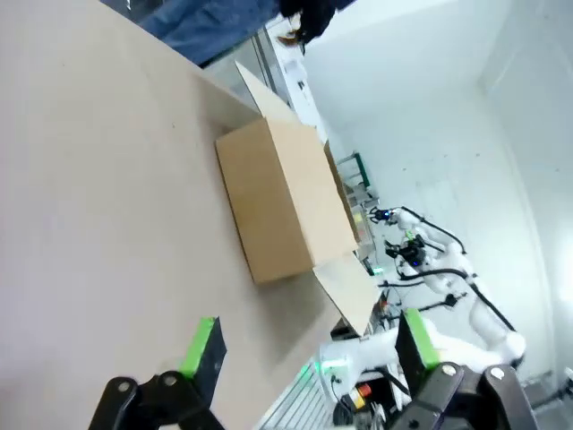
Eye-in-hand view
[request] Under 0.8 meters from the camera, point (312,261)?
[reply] yes
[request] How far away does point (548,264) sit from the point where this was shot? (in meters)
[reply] 3.190 meters
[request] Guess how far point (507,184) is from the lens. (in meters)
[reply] 3.396 meters
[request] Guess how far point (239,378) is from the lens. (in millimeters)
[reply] 384 millimeters
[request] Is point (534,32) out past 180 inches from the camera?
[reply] no
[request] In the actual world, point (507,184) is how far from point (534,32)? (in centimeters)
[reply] 192.9 centimeters
